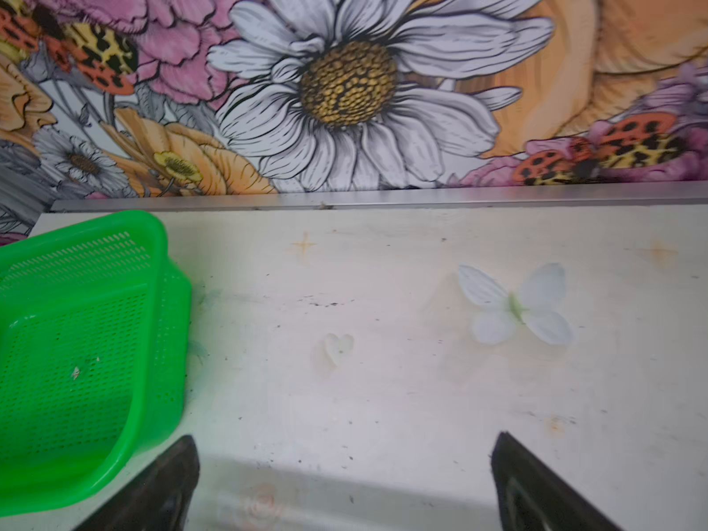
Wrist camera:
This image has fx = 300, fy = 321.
How far back from the lens is the pale butterfly located at (514, 305) (centimetres)?
Answer: 31cm.
Tell me how far into the scene the spot at pixel (181, 159) sits, measured from the camera. [centimetres]
Answer: 43cm.
Estimate the camera's range to the spot at pixel (73, 198). [centimetres]
Answer: 56cm.
i need the depth for the spot at pixel (657, 50)
[centimetres]
Answer: 25cm.
Quick one: depth of the spot at pixel (641, 178) (centimetres)?
Answer: 36cm.
Estimate the distance between the camera and the spot at pixel (13, 89). [centimetres]
Answer: 36cm.
i need the depth for the spot at pixel (460, 186)
[centimetres]
Answer: 40cm.
